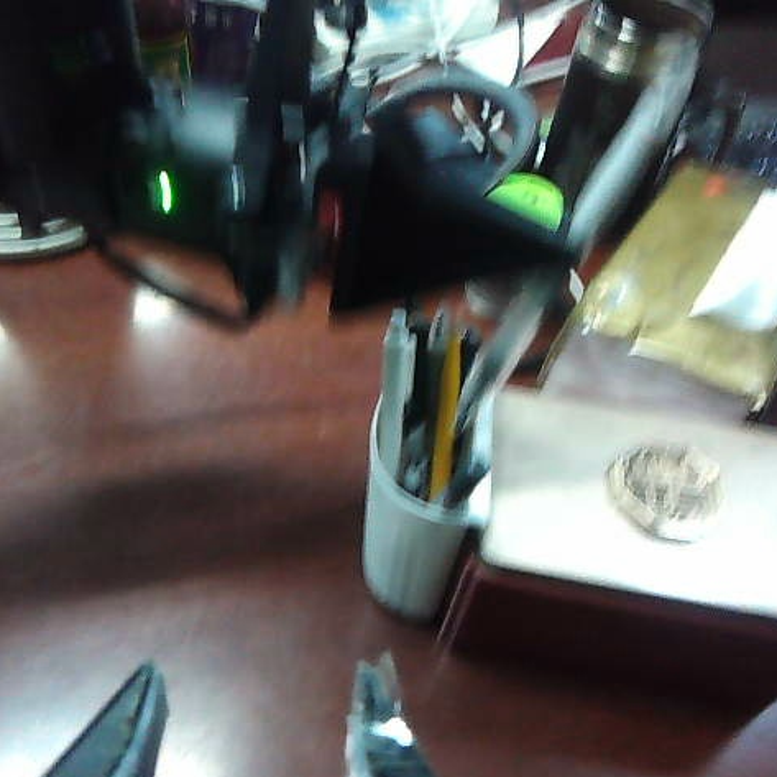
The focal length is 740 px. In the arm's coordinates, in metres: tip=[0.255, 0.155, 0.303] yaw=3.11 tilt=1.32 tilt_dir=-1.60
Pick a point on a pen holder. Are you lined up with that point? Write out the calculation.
Pen holder: pixel (416, 529)
Spot straight below the gripper: below the image
Error right in the image ≈ 0.047 m
Error up in the image ≈ 0.139 m
Image right, in the arm's axes = (cos(yaw), sin(yaw)) = (cos(3.11), sin(3.11)) = (-1.000, 0.032)
Image up, in the arm's axes = (-sin(yaw), cos(yaw)) = (-0.032, -1.000)
Move = error right × image right + error up × image up = 0.047 × (-1.000, 0.032) + 0.139 × (-0.032, -1.000) = (-0.051, -0.137) m
Goal = tip + move = (0.255, 0.155) + (-0.051, -0.137) = (0.204, 0.018) m
Length of the move = √((-0.051)² + (-0.137)²) = 0.146 m
Lined up (within 0.02 m)? 0.146 ≥ 0.02, so no
